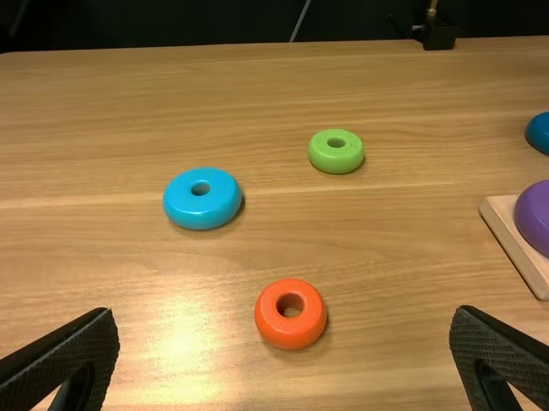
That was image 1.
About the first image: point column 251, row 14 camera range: 585 mm
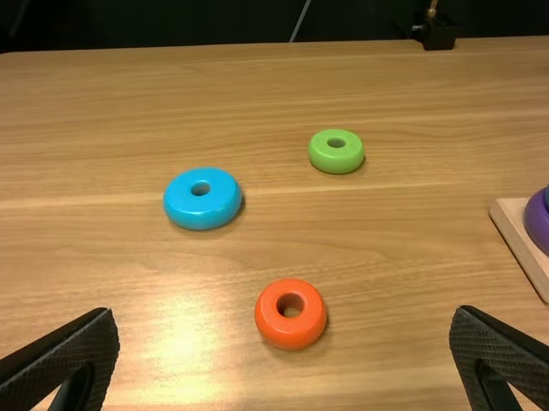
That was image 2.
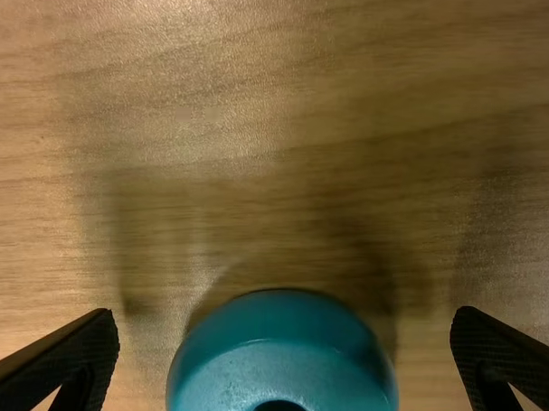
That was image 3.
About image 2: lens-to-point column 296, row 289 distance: 217 mm
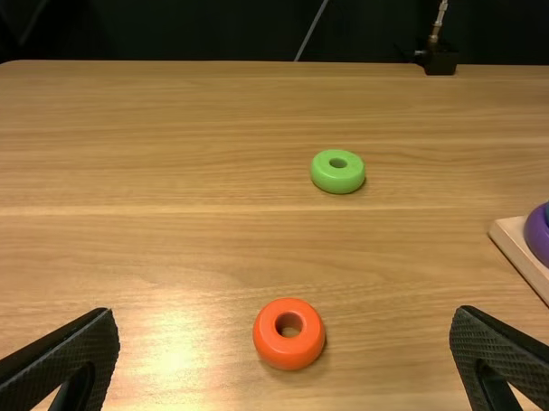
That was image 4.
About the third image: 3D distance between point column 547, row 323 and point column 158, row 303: 111 mm
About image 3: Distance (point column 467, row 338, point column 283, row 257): 46 mm
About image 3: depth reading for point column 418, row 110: 81 mm
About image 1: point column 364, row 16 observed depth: 598 mm
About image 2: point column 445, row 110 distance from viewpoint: 406 mm
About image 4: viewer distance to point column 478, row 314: 74 mm
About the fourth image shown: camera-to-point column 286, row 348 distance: 199 mm
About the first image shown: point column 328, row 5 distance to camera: 586 mm
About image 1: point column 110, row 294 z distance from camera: 240 mm
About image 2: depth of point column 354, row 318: 223 mm
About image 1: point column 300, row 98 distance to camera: 432 mm
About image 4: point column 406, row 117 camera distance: 441 mm
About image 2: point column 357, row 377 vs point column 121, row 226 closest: point column 357, row 377
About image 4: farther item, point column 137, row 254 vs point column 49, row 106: point column 49, row 106
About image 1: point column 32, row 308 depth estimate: 235 mm
